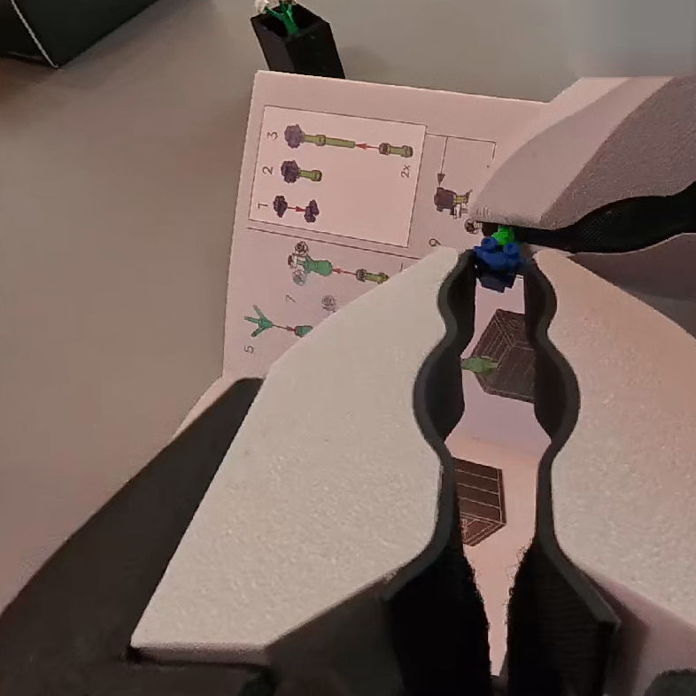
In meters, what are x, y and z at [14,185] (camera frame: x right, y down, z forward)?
(-0.146, -0.077, 0.366)

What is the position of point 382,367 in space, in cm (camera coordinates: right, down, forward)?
(0.6, 0.2, 9.8)

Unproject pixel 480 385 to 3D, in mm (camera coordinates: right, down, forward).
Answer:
(41, 11, 210)

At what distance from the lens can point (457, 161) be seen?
20.6 cm

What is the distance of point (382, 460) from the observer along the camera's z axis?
0.084 meters

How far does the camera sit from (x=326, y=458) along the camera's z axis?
0.281 feet

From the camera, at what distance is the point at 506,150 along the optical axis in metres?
0.133

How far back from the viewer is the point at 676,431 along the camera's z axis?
8.0cm

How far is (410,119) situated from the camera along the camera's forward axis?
0.212 m

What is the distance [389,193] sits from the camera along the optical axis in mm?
217

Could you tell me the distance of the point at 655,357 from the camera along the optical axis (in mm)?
91

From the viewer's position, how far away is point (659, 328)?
0.316 ft
